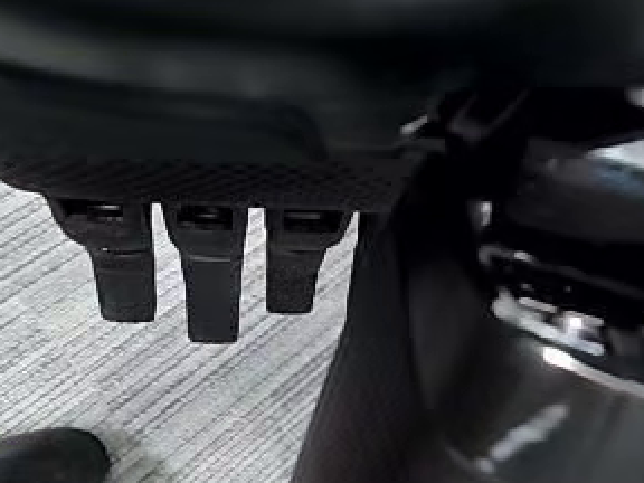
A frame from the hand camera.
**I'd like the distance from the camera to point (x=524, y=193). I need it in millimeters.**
It's 68 mm away.

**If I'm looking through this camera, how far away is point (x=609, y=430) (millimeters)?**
Looks like 60 mm.

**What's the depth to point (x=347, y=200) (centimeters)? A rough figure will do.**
9 cm, roughly.

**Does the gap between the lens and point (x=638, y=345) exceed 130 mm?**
No.

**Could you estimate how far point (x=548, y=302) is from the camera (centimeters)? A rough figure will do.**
It's 6 cm away.

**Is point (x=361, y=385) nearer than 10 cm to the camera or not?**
Yes.

